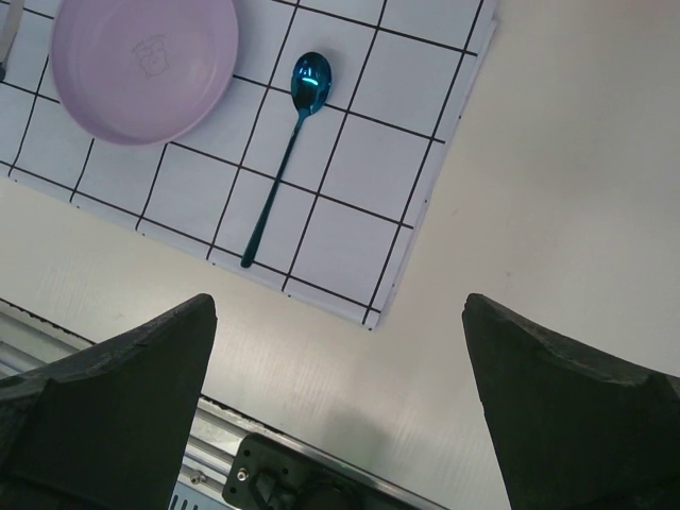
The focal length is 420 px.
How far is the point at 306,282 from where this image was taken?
1.292 ft

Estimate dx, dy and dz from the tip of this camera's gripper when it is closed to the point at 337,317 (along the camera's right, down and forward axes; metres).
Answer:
(-0.004, 0.041, 0.240)

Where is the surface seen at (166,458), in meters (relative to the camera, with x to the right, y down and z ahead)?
(-0.046, 0.053, 0.107)

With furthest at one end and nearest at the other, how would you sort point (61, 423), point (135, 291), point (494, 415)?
point (135, 291) → point (494, 415) → point (61, 423)

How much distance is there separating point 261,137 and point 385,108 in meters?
0.121

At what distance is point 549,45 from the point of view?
0.361 metres

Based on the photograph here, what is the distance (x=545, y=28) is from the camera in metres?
0.361

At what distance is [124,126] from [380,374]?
35.2cm

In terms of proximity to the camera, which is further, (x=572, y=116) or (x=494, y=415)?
(x=572, y=116)

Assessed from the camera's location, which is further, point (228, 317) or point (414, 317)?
point (228, 317)

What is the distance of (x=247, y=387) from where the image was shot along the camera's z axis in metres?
0.404

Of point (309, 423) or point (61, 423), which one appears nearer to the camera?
point (61, 423)

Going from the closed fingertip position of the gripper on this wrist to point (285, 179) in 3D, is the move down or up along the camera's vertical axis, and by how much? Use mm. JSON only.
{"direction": "up", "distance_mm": 89}

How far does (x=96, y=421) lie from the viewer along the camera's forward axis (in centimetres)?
7.7

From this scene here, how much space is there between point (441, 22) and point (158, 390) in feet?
1.279

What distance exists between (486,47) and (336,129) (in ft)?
0.498

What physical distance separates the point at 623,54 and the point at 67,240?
22.07 inches

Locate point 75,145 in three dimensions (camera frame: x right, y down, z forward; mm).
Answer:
(-282, -116, 434)

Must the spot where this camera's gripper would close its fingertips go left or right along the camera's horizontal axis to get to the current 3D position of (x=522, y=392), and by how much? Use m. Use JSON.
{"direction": "right", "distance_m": 0.046}

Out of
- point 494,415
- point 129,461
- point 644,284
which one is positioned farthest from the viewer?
point 644,284

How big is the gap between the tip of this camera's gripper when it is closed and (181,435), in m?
0.065

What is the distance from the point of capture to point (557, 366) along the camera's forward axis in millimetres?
85

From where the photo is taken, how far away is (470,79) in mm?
371

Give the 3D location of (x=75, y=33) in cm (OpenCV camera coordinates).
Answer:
(-27.2, -22.5, 41.8)

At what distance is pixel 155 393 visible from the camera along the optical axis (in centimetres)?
10.1

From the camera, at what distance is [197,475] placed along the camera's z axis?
16.13 inches

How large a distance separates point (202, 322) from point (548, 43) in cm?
38.2
